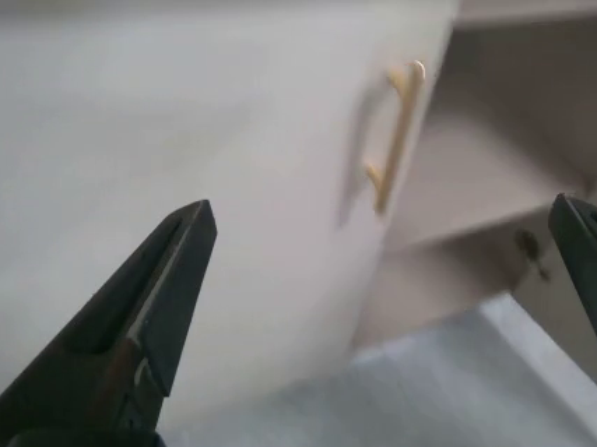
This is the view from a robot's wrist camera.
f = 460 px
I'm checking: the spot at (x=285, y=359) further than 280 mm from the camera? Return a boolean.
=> true
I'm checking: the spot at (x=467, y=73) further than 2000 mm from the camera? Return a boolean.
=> false
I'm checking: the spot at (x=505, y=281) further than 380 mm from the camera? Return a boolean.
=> true
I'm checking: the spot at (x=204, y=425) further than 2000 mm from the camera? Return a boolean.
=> false
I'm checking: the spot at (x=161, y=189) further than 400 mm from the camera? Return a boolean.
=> false
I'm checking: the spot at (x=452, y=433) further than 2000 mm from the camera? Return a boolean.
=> false
